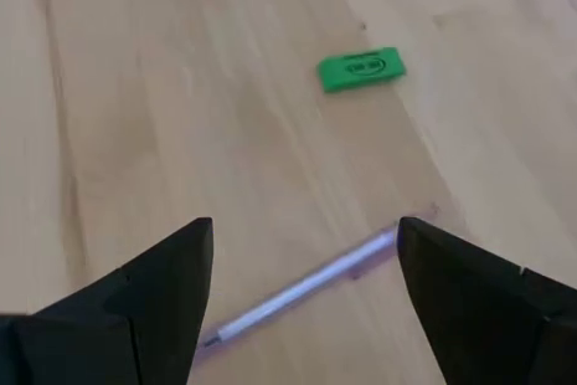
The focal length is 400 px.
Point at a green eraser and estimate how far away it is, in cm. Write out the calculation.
Pixel: (362, 67)
Edges: (320, 77), (401, 59)
Size in the image = sqrt((401 - 320)**2 + (77 - 59)**2) = 83 px
Real size ~ 5.0 cm
Distance = focal length * real size / size in the image = 400 * 5.0 / 83 = 24.1 cm
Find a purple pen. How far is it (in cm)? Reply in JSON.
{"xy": [302, 292], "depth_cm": 18.5}
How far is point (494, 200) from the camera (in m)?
0.207
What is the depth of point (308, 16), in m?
0.258
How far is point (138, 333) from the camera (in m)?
0.060
